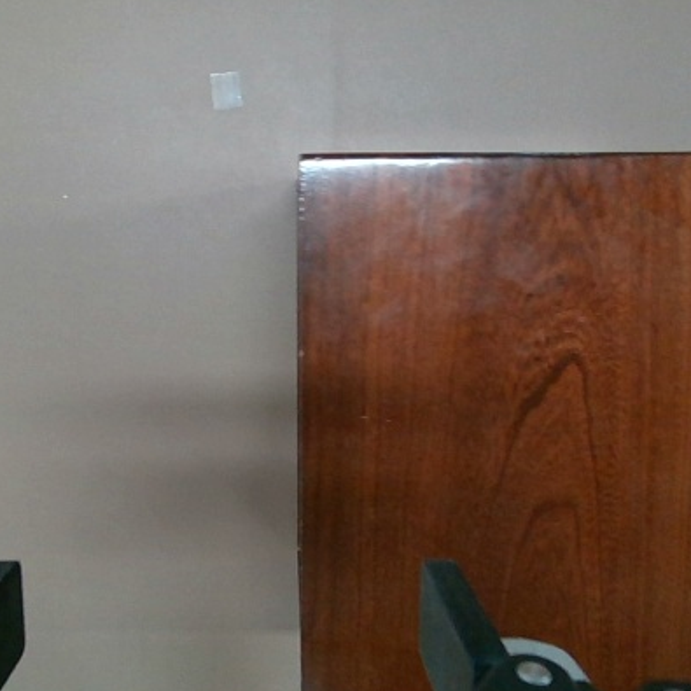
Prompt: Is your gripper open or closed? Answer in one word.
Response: Open

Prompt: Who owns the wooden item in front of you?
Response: I can't tell from the photo.

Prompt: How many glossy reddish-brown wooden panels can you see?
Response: I can see one glossy reddish-brown wooden panel.

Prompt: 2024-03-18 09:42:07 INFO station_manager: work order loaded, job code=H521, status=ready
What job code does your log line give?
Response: The job code in the log line is H521.

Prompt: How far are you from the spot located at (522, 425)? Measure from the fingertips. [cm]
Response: 28.1 cm.

